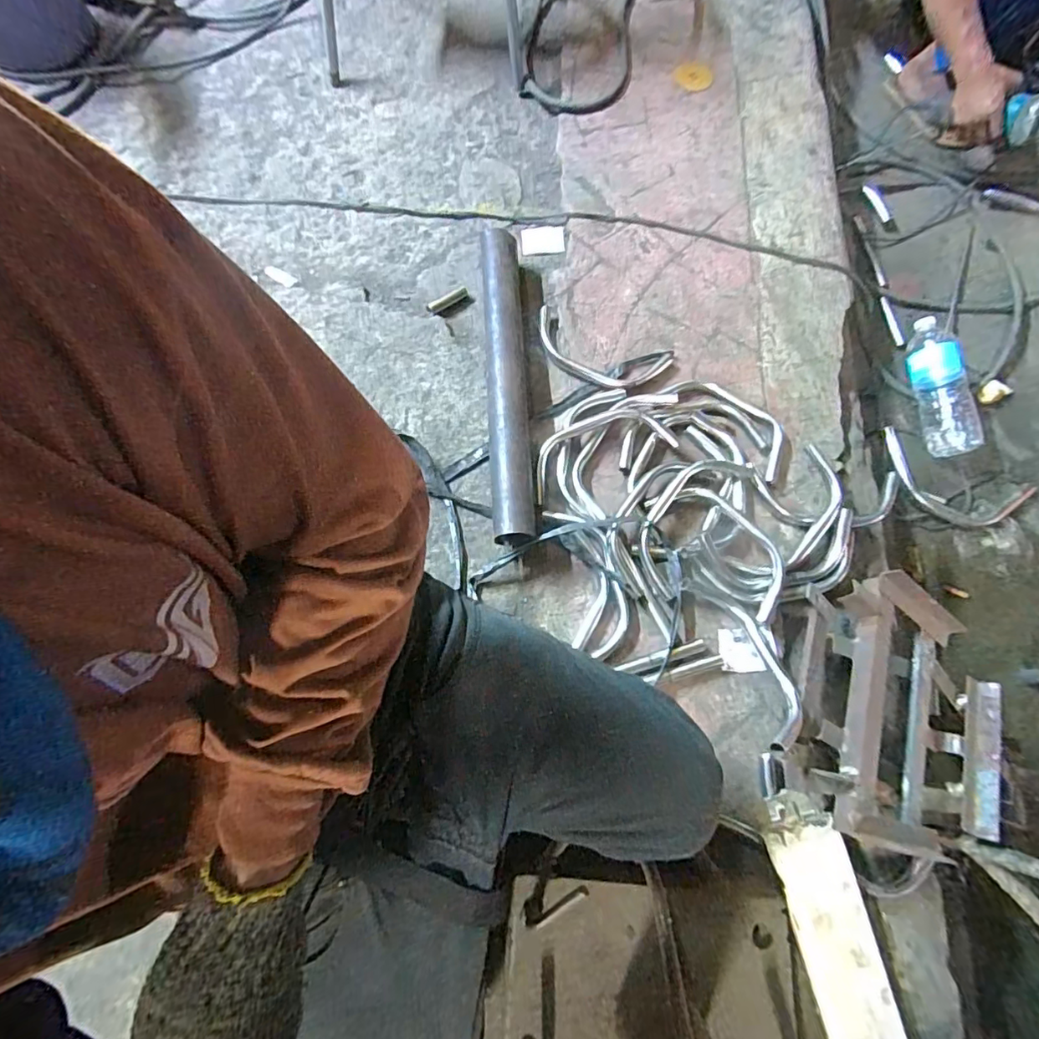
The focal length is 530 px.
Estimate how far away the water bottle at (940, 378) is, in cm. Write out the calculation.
Opposite edges: (924, 317), (959, 456)
True size ≈ 26.2 cm
Size in pixels = √((959 − 924)² + (456 − 317)²) = 143 px
Distance = focal length × true size / size in pixels = 530 × 26.2 / 143 = 97.1 cm
